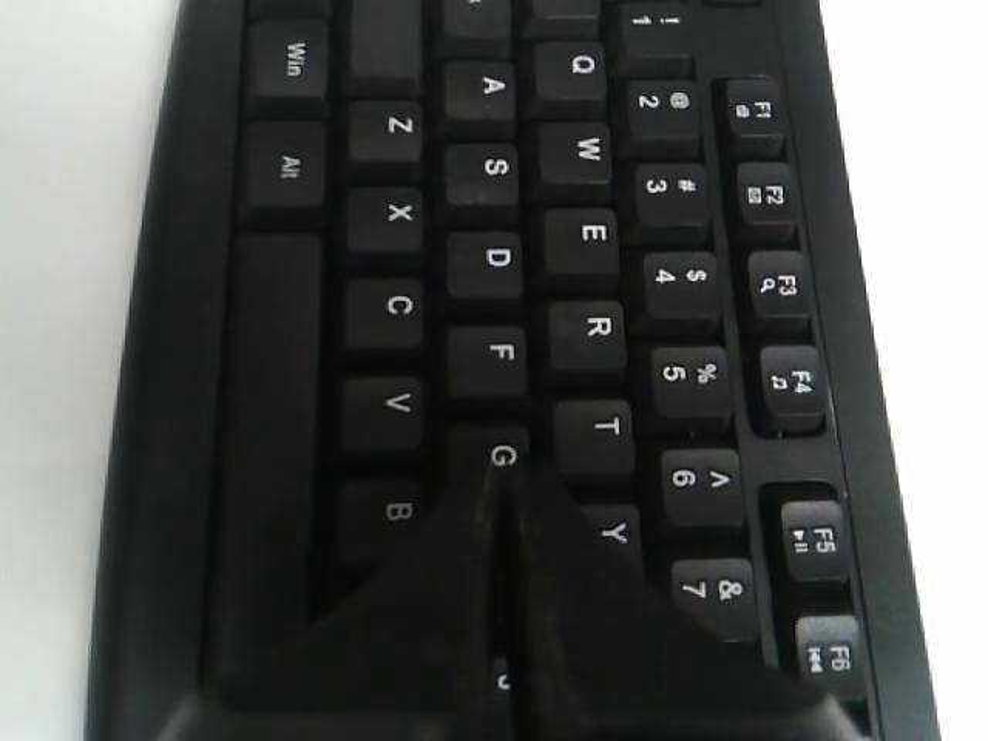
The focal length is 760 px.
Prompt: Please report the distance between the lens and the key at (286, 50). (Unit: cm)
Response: 15.5 cm

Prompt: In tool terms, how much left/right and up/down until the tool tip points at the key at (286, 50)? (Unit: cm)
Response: 4.3 cm left, 7.4 cm up

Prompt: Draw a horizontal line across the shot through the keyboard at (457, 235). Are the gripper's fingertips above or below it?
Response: Below

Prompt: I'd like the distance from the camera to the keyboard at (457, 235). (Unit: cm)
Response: 14.6 cm

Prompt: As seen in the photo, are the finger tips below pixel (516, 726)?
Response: No

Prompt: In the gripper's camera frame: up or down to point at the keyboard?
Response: Up

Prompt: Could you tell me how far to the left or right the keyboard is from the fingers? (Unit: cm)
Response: 0.8 cm left

